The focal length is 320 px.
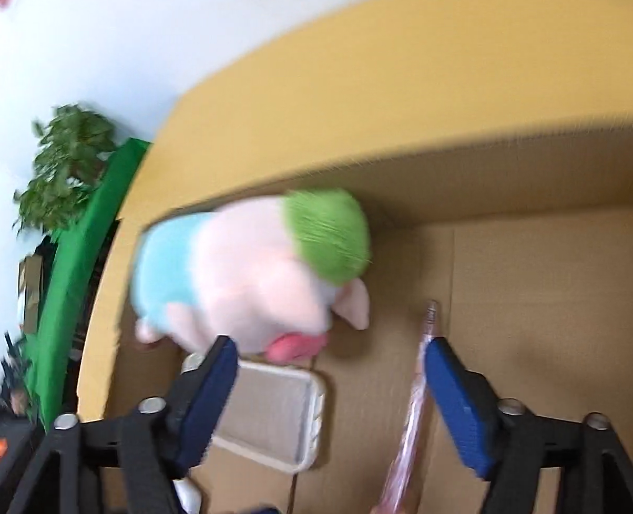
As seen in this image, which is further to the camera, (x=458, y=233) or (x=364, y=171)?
(x=458, y=233)

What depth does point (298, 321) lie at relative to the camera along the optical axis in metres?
0.151

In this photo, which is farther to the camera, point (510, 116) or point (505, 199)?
point (510, 116)

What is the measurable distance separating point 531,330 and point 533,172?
88mm

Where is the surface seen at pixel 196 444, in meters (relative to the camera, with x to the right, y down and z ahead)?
(-0.033, 0.051, 0.074)

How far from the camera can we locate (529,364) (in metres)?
0.145

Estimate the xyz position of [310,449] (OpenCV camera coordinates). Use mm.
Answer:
(-5, 127, 187)

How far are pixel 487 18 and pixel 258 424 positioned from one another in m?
0.491

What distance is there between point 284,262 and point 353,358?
9.3 centimetres

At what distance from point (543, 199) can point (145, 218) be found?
1.919 feet

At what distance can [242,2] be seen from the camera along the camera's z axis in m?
0.484

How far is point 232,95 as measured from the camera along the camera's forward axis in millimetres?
544

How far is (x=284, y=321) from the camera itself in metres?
0.159

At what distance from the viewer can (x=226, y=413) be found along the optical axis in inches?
9.57

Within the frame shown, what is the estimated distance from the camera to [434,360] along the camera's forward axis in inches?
4.06

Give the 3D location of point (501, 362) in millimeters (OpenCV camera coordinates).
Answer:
(104, 61, 155)

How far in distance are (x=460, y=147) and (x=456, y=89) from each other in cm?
17.7

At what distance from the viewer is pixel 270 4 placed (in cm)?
48.7

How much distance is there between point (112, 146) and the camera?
0.927 meters

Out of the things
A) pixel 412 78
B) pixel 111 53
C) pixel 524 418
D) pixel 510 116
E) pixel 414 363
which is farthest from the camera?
pixel 111 53

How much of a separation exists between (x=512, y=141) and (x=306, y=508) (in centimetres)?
25.5

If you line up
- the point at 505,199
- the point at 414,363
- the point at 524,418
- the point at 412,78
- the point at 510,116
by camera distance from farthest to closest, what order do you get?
the point at 412,78, the point at 510,116, the point at 414,363, the point at 505,199, the point at 524,418

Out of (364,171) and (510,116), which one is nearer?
(364,171)
